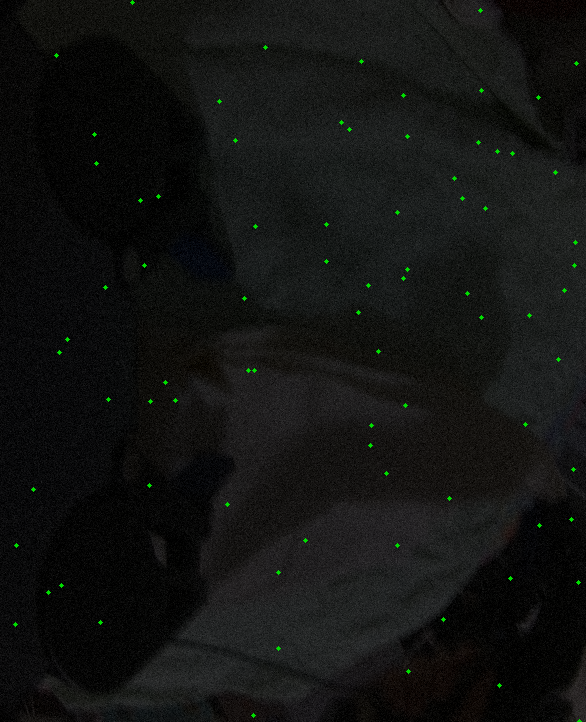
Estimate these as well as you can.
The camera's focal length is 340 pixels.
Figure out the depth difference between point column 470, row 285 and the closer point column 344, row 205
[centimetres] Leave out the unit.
6.4
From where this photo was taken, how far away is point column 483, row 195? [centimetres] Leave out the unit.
19.3
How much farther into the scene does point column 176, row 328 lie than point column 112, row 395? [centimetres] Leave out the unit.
9.2
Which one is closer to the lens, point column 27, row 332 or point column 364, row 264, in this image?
point column 27, row 332
